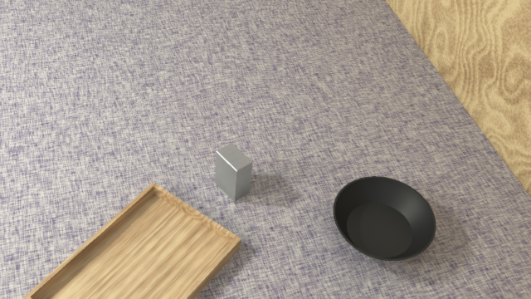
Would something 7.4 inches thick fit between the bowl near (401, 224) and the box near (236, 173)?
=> no
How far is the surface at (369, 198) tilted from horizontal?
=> 52 degrees
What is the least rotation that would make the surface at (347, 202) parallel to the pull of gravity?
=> 36 degrees
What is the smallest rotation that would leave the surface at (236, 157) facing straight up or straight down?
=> 0 degrees
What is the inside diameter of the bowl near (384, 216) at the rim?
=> 4.6 inches
